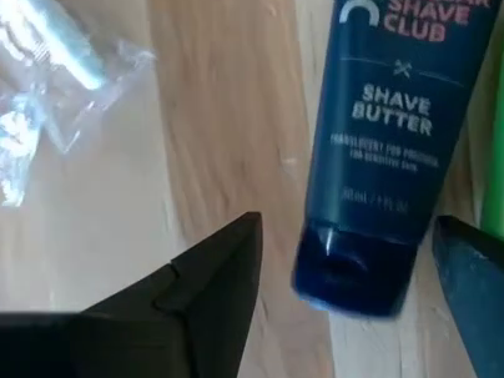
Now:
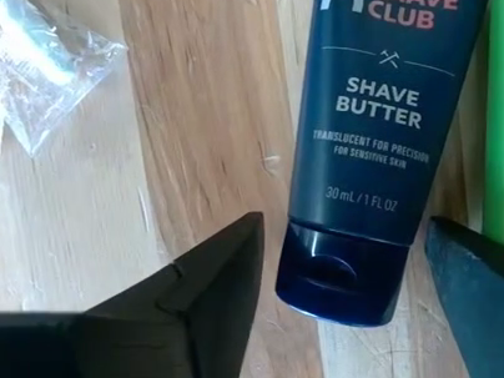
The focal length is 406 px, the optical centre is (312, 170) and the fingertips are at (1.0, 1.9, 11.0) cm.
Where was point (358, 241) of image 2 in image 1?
[370, 239]
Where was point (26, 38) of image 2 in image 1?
[63, 46]
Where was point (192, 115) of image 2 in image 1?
[214, 120]
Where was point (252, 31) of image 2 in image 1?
[273, 42]
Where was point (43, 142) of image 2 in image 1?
[74, 144]
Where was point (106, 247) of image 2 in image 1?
[130, 244]
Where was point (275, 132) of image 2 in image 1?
[293, 137]
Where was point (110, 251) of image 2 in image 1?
[133, 248]
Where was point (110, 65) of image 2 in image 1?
[138, 73]
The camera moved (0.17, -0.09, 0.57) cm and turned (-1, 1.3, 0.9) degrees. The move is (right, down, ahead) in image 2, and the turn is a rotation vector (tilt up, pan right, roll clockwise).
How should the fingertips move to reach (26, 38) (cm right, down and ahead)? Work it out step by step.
Same point in image 1: (63, 46)
Lens distortion: small
With the camera's turn undone = (63, 46) rotated by (1, -1.3, -0.9) degrees = (47, 40)
Parallax in x = 47 − 26 = 21 px
Pixels from centre = 47 − 312 = -265 px
Depth = (focal length × move right − pixels from centre × move ahead) ÷ parallax = (406 × 0.17 − (-265) × 0.57) ÷ 21 = (69.02 − (-151.05)) ÷ 21 = 220.07 ÷ 21 = 10.5 cm
Right of the camera = (x − centre x) × depth ÷ focal length = (26 − 312) × 10.5 ÷ 406 = -7.4 cm
Down from the camera = (y − centre y) × depth ÷ focal length = (38 − 170) × 10.5 ÷ 406 = -3.4 cm
From the fingertips = (right, down, depth) − fingertips = (-7.4, -3.4, 10.5) − (1.0, 1.9, 11.0) = (-8.4, -5.3, -0.5) cm
Between the fingers? no
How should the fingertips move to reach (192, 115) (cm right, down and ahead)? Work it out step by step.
Same point in image 1: (214, 120)
Lens distortion: small
With the camera's turn undone = (214, 120) rotated by (1, -1.3, -0.9) degrees = (203, 114)
Parallax in x = 203 − 192 = 11 px
Pixels from centre = 203 − 312 = -109 px
Depth = (focal length × move right − pixels from centre × move ahead) ÷ parallax = (406 × 0.17 − (-109) × 0.57) ÷ 11 = (69.02 − (-62.13)) ÷ 11 = 131.15 ÷ 11 = 11.9 cm
Right of the camera = (x − centre x) × depth ÷ focal length = (192 − 312) × 11.9 ÷ 406 = -3.5 cm
Down from the camera = (y − centre y) × depth ÷ focal length = (115 − 170) × 11.9 ÷ 406 = -1.6 cm
From the fingertips = (right, down, depth) − fingertips = (-3.5, -1.6, 11.9) − (1.0, 1.9, 11.0) = (-4.5, -3.5, 0.9) cm
Between the fingers? no
